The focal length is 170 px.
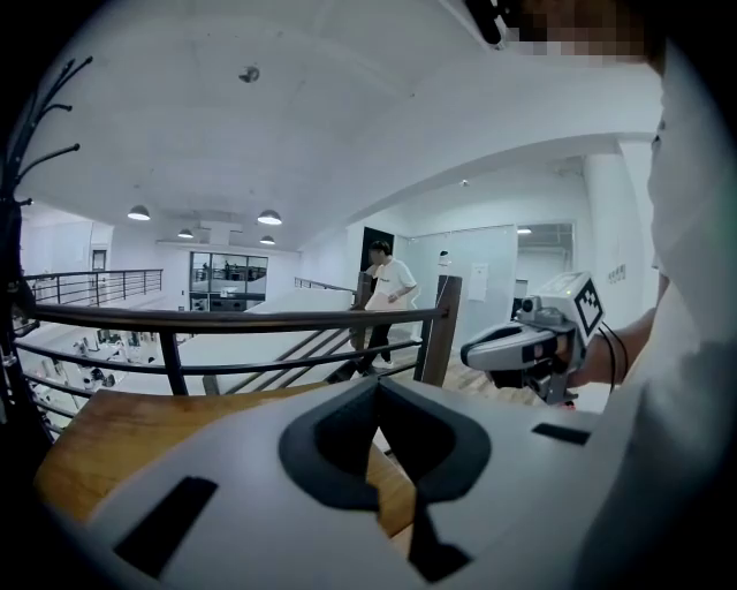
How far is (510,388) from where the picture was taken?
175.9 cm

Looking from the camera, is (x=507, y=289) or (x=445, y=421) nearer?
(x=445, y=421)

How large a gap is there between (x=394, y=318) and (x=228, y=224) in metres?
6.63

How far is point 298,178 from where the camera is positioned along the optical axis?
343.1cm

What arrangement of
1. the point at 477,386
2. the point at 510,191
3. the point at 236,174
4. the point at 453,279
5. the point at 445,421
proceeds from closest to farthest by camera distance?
the point at 445,421 → the point at 453,279 → the point at 477,386 → the point at 510,191 → the point at 236,174

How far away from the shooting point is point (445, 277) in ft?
4.46

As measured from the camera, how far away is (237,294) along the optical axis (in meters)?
5.99

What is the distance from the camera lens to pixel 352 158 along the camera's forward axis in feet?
8.74

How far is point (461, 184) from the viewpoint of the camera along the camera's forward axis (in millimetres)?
2470

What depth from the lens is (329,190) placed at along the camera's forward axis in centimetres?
347.9

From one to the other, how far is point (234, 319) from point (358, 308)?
2.06m

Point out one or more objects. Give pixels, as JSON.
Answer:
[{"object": "person", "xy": [389, 303]}]

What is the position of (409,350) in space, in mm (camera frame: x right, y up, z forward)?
(727, -1103, 3209)

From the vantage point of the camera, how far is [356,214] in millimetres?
2670

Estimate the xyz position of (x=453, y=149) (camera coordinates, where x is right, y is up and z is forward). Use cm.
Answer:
(70.2, 124.7, 115.8)

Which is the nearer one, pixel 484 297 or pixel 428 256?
pixel 484 297

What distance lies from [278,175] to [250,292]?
4.87 metres

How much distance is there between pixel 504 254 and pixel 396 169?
225.7 centimetres
